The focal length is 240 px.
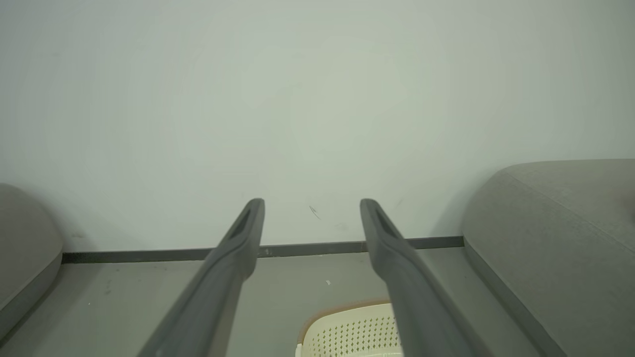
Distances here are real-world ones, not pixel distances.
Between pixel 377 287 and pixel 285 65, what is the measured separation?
61.8 centimetres

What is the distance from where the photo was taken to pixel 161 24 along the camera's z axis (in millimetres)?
492

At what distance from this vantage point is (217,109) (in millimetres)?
576

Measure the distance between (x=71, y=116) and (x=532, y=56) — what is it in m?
1.105

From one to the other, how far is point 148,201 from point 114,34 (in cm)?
42.1

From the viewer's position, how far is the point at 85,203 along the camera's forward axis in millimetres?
671

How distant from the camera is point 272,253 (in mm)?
773

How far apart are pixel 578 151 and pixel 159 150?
3.724 ft

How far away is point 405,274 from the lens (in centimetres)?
7.0

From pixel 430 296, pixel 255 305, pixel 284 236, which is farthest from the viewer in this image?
pixel 284 236

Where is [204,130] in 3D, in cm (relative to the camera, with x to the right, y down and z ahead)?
(-27.7, -10.4, 59.6)

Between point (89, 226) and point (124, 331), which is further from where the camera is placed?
point (89, 226)

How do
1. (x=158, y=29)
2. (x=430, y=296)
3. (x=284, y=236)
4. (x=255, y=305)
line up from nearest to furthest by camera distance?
(x=430, y=296), (x=158, y=29), (x=255, y=305), (x=284, y=236)

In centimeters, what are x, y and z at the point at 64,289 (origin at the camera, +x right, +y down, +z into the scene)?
(-71.1, 33.0, 64.5)

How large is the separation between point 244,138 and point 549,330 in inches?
29.66

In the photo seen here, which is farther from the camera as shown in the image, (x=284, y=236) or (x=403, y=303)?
(x=284, y=236)

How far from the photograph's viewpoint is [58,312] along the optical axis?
0.582 m

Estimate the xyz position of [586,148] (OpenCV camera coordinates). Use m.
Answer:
(0.755, -0.068, 0.644)

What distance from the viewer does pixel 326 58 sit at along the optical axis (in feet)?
1.747

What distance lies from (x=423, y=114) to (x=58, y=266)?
3.532 ft

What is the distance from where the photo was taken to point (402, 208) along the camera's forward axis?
724 millimetres

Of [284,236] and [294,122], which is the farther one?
[284,236]

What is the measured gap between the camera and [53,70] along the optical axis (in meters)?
0.518
